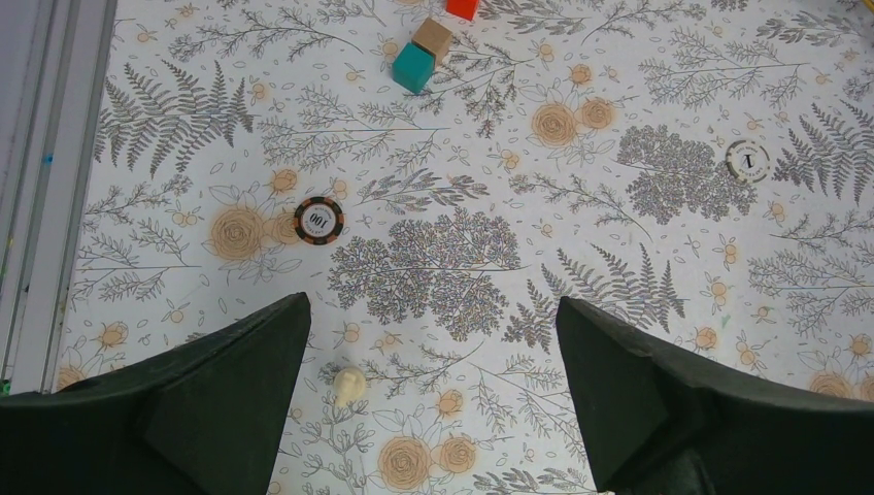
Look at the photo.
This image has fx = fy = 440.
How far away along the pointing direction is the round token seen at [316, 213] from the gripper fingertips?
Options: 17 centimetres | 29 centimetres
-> 17 centimetres
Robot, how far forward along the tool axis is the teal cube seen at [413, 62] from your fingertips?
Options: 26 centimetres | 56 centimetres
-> 26 centimetres
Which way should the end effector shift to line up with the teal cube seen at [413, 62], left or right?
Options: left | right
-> left
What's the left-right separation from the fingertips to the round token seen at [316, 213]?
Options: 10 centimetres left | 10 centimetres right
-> 10 centimetres left
